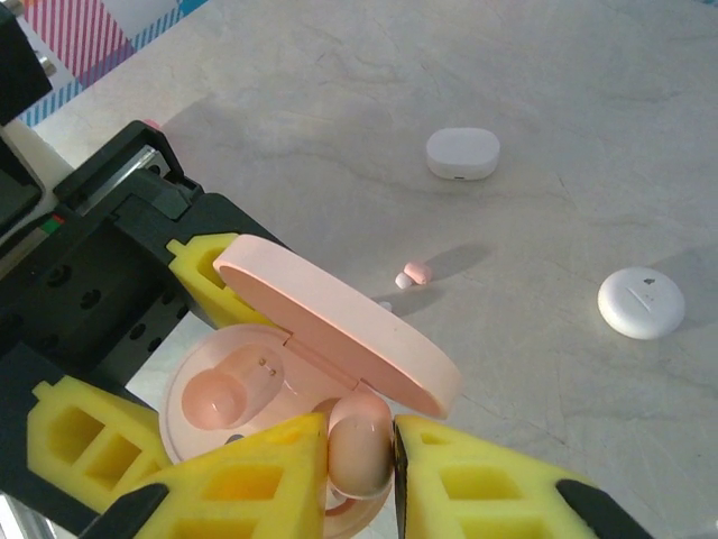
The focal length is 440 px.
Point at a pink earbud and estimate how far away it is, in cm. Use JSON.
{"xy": [359, 430], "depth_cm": 8.9}
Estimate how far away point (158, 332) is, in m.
0.16
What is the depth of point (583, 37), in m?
0.43
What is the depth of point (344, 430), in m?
0.09
